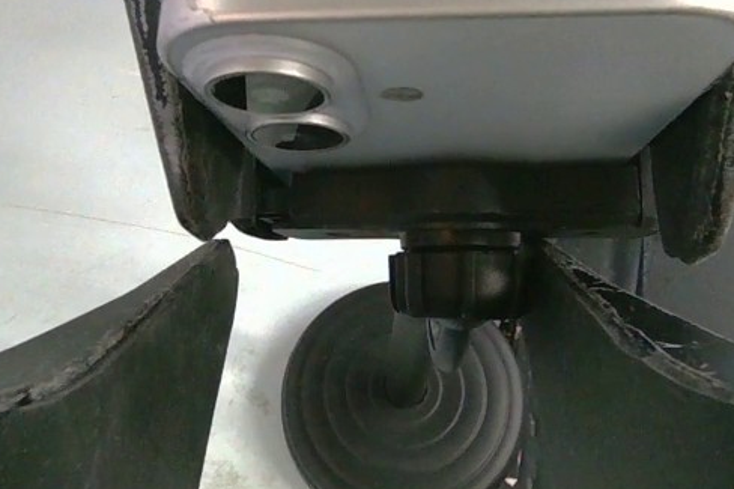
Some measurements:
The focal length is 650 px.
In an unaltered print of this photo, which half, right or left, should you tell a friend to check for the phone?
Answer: right
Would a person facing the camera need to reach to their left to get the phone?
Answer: yes
